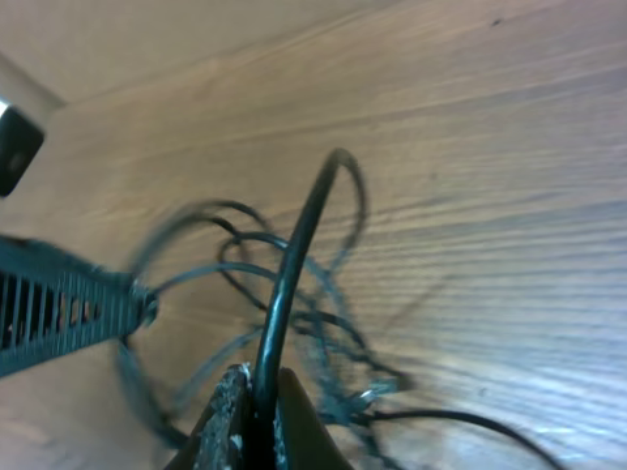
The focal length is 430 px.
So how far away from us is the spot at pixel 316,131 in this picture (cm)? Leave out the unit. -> 44.5
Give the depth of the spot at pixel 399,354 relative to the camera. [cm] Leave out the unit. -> 30.8
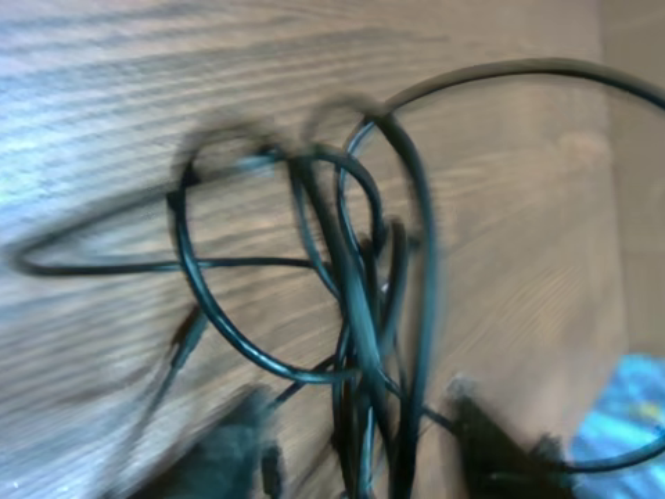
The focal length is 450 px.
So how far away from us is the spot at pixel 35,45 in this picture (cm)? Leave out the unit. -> 20.3
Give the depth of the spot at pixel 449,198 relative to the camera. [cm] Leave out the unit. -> 42.0
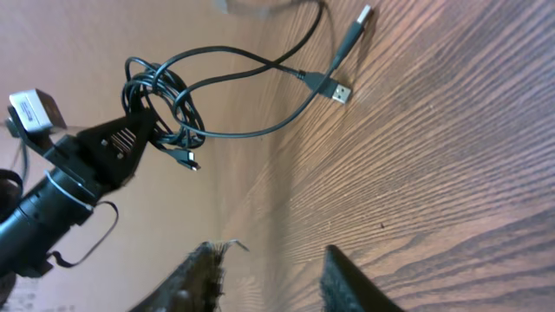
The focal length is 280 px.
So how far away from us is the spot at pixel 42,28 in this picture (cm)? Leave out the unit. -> 60.4
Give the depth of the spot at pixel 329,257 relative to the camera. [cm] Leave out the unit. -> 8.5
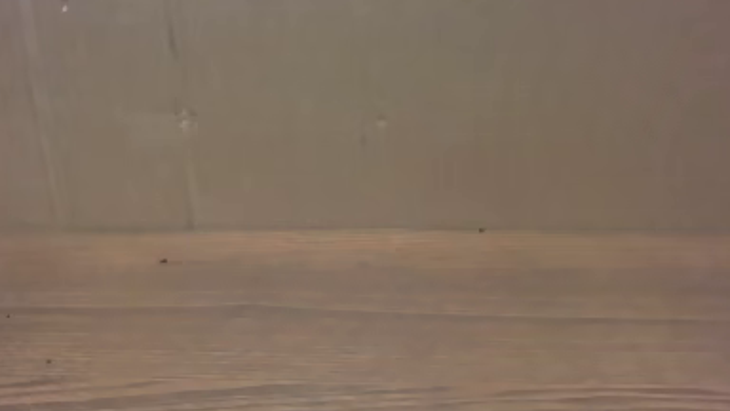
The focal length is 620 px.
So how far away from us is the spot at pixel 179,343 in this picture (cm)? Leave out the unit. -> 44.3
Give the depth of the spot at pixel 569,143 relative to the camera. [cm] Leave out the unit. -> 61.2
